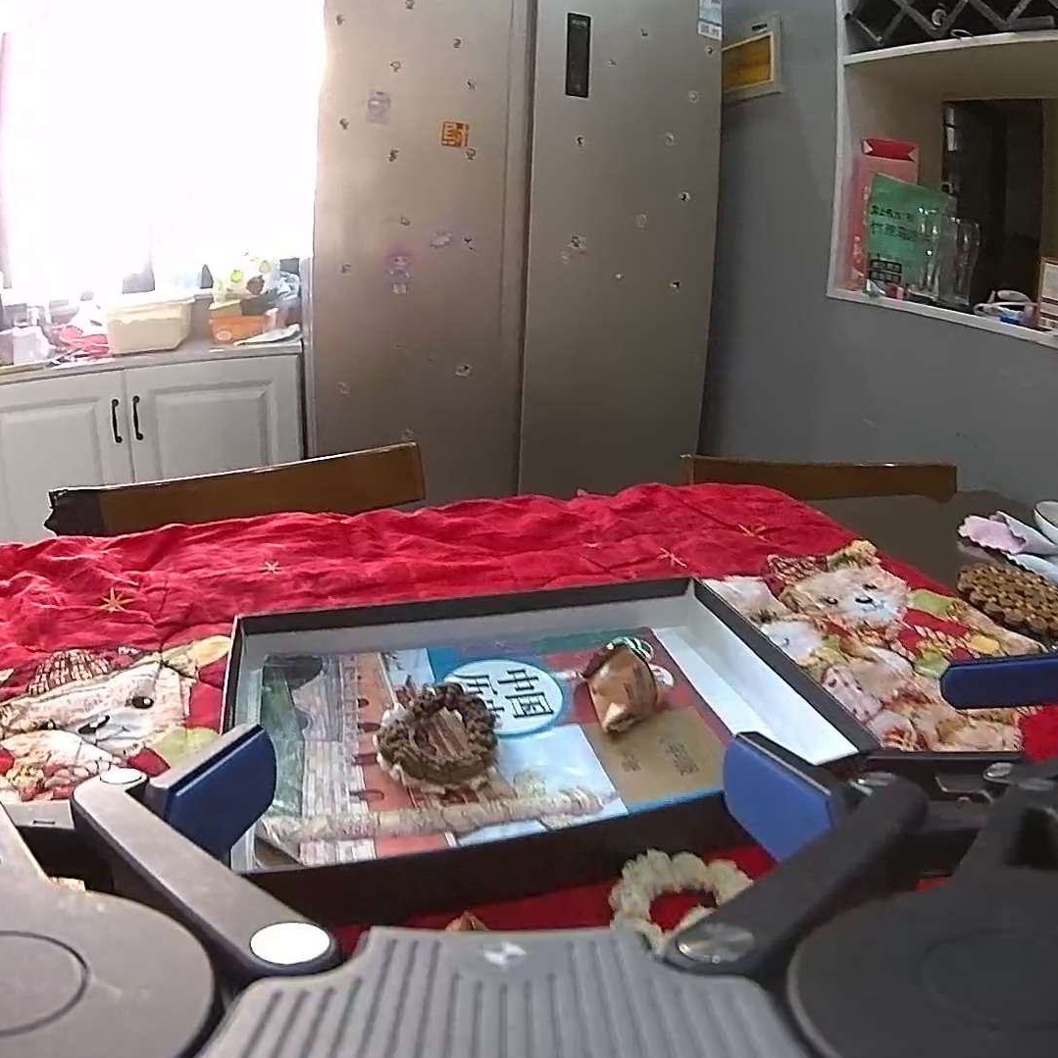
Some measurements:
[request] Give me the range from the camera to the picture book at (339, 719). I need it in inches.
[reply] I'd say 15.6 inches.
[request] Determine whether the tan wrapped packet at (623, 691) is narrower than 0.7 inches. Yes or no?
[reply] no
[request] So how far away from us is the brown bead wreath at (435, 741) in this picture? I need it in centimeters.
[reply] Depth: 36.6 centimeters.
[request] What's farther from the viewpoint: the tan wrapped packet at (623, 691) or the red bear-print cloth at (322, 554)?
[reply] That would be the red bear-print cloth.
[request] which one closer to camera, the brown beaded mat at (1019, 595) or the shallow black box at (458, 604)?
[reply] The shallow black box is nearer the lens.
